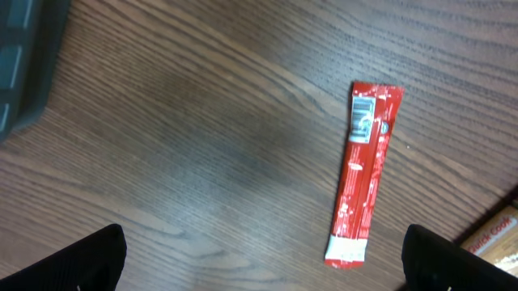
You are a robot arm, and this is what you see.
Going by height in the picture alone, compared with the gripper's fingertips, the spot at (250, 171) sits higher.
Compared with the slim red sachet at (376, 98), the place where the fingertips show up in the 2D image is lower.
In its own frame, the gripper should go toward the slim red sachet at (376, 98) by 3.3 in right and 0.8 in up.
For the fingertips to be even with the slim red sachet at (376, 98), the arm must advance 4.4 in.
